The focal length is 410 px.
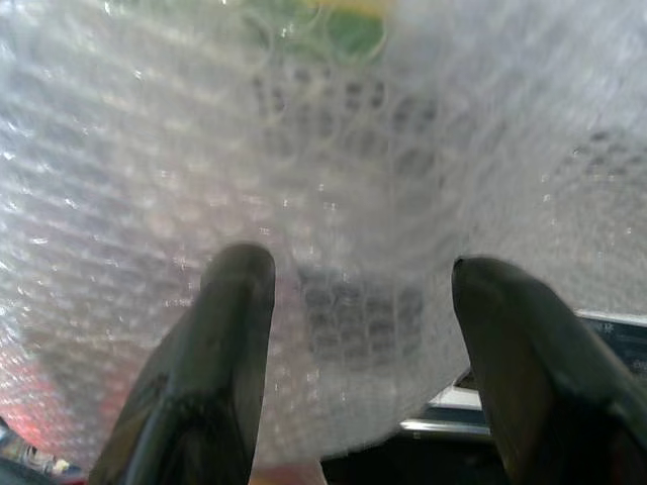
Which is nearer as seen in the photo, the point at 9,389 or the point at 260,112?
the point at 260,112

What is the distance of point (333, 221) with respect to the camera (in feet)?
0.34

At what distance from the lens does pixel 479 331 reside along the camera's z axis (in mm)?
84

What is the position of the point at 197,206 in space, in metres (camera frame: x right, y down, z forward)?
(-0.033, -0.009, 0.105)

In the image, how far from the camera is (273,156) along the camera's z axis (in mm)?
95

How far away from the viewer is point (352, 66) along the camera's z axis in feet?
0.26

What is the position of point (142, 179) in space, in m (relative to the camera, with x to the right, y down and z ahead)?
(-0.045, -0.015, 0.101)

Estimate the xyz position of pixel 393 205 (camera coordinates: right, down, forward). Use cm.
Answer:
(1.6, -0.9, 10.1)

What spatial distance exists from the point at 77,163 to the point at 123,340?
6.4cm

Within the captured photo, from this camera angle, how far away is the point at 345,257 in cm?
11.2

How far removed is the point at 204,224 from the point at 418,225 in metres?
0.06

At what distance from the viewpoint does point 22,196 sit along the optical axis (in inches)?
3.82

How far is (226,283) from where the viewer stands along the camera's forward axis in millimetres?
72

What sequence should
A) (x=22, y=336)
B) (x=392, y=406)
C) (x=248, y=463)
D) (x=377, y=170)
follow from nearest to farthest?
1. (x=248, y=463)
2. (x=377, y=170)
3. (x=22, y=336)
4. (x=392, y=406)

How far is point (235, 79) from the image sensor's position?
0.08 meters

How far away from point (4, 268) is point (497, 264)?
126 millimetres

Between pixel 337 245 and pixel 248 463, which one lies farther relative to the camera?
pixel 337 245

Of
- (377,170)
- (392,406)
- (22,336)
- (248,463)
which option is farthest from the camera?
(392,406)

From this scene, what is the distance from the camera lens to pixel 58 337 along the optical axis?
127mm

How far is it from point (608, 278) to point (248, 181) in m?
0.18

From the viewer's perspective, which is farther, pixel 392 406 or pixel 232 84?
pixel 392 406

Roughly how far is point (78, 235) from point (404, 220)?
0.277ft

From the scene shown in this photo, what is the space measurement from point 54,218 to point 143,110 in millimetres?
41
